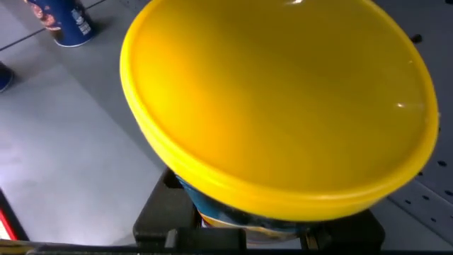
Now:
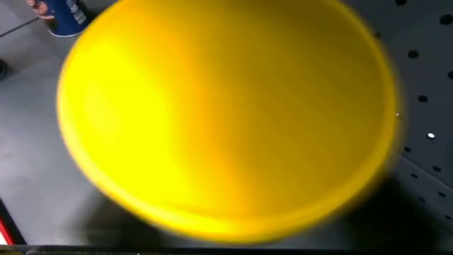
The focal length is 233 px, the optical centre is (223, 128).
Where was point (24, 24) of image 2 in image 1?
[31, 34]
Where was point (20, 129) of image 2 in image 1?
[26, 135]
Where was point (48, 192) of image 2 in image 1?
[53, 196]
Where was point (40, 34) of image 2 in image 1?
[46, 44]
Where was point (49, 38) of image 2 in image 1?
[55, 48]
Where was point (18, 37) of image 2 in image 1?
[25, 47]
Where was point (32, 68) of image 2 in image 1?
[39, 77]
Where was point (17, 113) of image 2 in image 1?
[24, 120]
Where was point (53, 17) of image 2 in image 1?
[59, 28]
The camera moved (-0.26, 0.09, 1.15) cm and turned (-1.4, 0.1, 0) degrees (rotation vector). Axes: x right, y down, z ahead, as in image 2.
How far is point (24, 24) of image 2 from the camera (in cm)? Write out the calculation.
Same point in image 1: (31, 34)
Lens distortion: small
With the camera's turn undone = (31, 34) rotated by (1.4, -0.1, 0) degrees = (28, 27)
Disparity in x = 28 - 24 = 4 px, too small to triangulate
Depth by eye: about 36.7 cm
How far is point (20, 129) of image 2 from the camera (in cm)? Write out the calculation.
Same point in image 1: (26, 135)
Lens distortion: small
With the camera's turn undone = (26, 135) rotated by (1.4, -0.1, 0) degrees = (25, 129)
Disparity in x = 25 - 20 = 5 px, too small to triangulate
Depth by eye: about 27.3 cm
